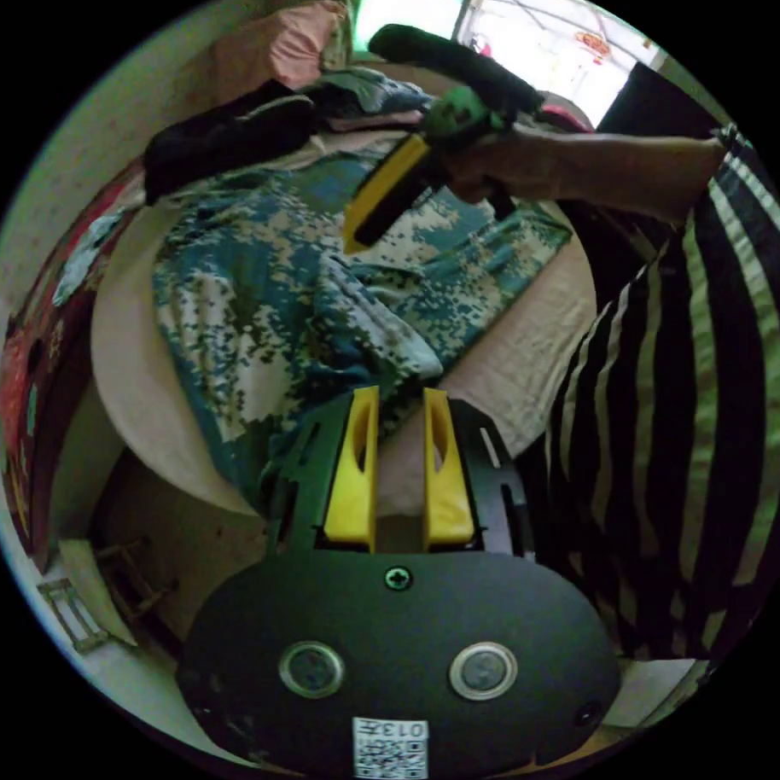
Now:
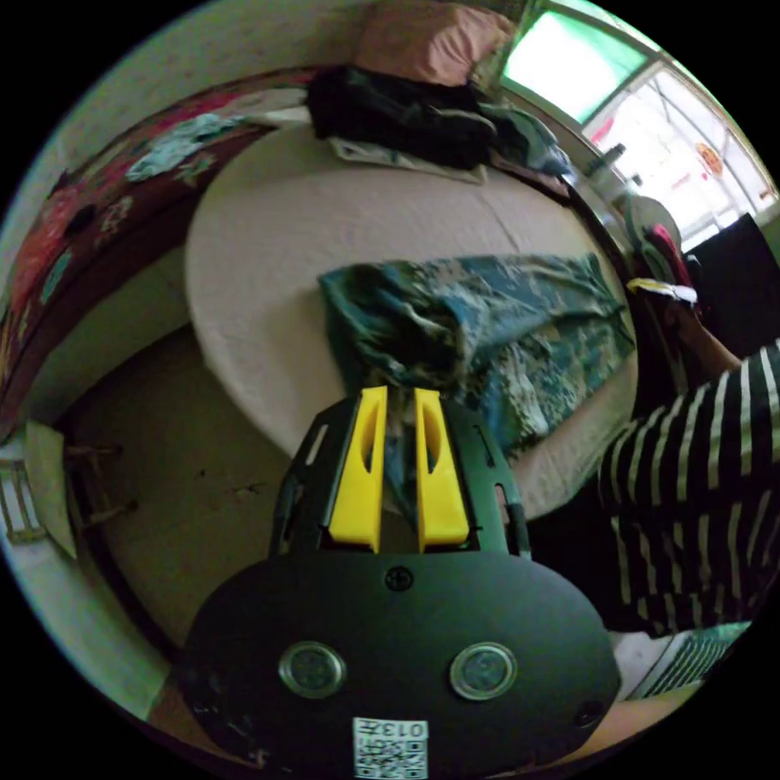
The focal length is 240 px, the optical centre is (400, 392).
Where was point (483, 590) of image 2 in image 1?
on the gripper
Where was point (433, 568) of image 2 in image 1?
on the gripper
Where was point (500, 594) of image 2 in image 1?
on the gripper
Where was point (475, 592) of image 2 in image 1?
on the gripper
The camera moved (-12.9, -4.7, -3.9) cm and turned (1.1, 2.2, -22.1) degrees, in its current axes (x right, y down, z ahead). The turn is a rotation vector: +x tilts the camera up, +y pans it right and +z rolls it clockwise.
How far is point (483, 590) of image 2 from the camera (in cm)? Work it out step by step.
In image 1: it moves with the camera, so can't triangulate
Depth ≈ 4.2 cm
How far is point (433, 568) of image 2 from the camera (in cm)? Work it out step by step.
In image 1: it moves with the camera, so can't triangulate
Depth ≈ 4.7 cm
